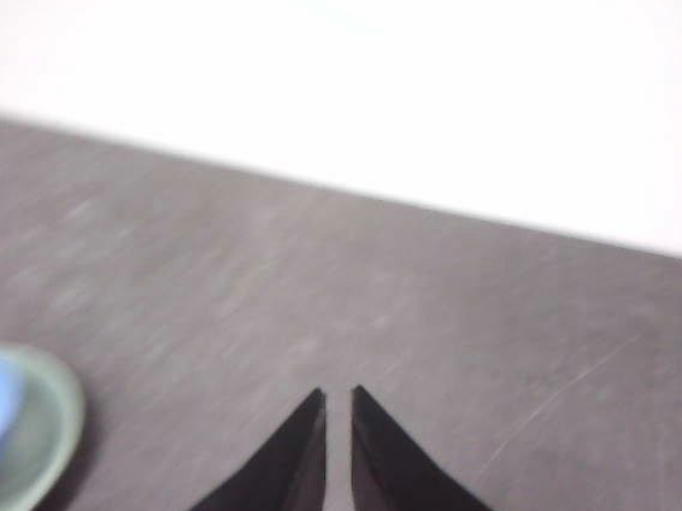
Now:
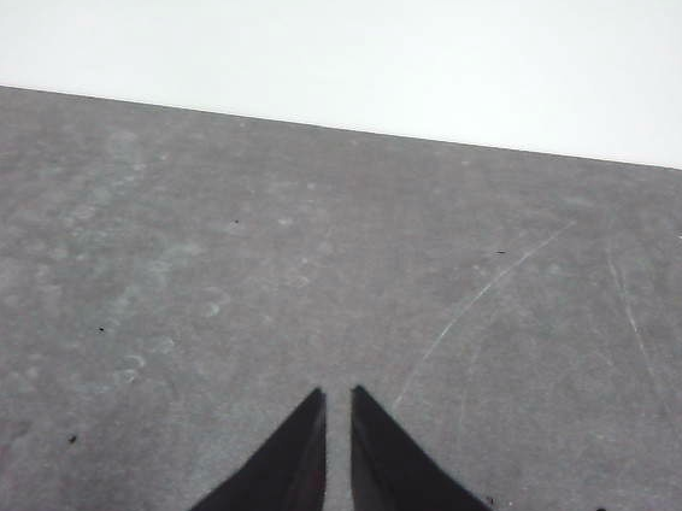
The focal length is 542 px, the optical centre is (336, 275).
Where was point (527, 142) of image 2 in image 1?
[610, 236]
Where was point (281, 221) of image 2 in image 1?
[379, 319]
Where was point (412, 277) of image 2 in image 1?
[481, 389]
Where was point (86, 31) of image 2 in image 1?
[234, 118]
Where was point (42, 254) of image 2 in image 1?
[206, 344]
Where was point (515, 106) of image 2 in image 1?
[601, 205]
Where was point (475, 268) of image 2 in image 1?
[536, 383]
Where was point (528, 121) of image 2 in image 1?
[613, 218]
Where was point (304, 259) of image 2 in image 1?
[394, 362]
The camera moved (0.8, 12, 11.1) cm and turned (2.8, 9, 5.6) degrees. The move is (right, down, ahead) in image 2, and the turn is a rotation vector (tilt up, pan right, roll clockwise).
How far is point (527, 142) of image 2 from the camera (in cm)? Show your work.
Match in image 1: (610, 236)
Lens distortion: small
Without the rotation = (610, 236) rotated by (-2.8, -9, -5.6) degrees = (506, 243)
Parallax in y = 243 - 142 = 101 px
Pixels from centre = 243 - 275 = -32 px
Depth = (focal length * move down - pixels from centre * move ahead) / parallax = (542 * 12 - (-32) * 11.1) / 101 = (6504 - (-355.2)) / 101 = 6859.2 / 101 = 67.9 cm
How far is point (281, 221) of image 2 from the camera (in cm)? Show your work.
Match in image 1: (379, 319)
Lens distortion: small
Without the rotation = (379, 319) rotated by (-2.8, -9, -5.6) degrees = (299, 345)
Parallax in y = 345 - 221 = 124 px
Pixels from centre = 345 - 275 = 70 px
Depth = (focal length * move down - pixels from centre * move ahead) / parallax = (542 * 12 - 70 * 11.1) / 124 = (6504 - 777) / 124 = 5727 / 124 = 46.2 cm
